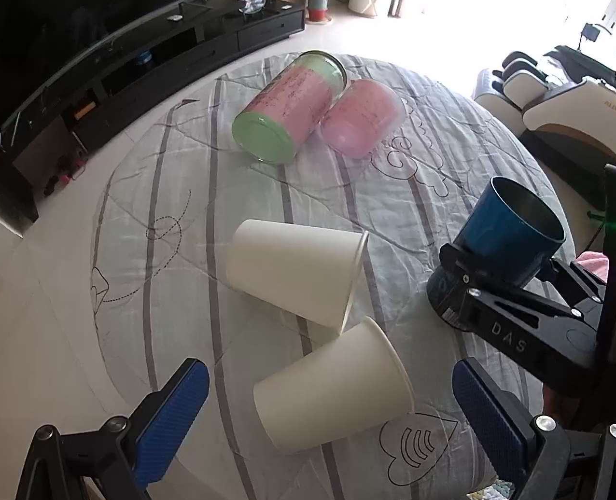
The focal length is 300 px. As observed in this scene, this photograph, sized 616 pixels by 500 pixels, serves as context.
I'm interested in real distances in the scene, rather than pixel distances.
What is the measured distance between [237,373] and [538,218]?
0.848ft

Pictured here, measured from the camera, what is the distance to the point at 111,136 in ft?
4.102

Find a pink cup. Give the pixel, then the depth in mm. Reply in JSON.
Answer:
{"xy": [359, 116], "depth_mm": 256}

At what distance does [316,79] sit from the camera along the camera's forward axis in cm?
26.7

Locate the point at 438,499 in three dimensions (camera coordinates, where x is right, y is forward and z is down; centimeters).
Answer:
(10.9, 16.8, 21.2)

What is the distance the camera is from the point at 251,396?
0.663ft

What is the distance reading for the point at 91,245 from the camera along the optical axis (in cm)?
25.4

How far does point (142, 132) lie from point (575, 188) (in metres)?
2.522

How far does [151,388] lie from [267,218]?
7.05 inches

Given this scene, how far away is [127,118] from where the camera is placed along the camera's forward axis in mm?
1256

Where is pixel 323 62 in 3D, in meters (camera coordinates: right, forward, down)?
(0.014, 0.281, -0.207)

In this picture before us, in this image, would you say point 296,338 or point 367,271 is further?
point 367,271

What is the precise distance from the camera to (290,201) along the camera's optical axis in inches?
10.80

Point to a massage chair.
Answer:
(601,106)

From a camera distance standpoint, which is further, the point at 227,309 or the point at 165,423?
the point at 227,309

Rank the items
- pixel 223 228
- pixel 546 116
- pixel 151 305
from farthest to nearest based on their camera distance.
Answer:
pixel 546 116 → pixel 223 228 → pixel 151 305

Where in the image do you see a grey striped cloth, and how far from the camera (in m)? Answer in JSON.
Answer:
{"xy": [181, 208], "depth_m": 0.267}

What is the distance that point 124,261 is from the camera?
0.799ft

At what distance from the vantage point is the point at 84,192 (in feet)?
3.759

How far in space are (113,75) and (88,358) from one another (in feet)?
4.340

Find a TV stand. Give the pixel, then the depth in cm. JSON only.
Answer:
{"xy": [152, 63], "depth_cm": 119.2}
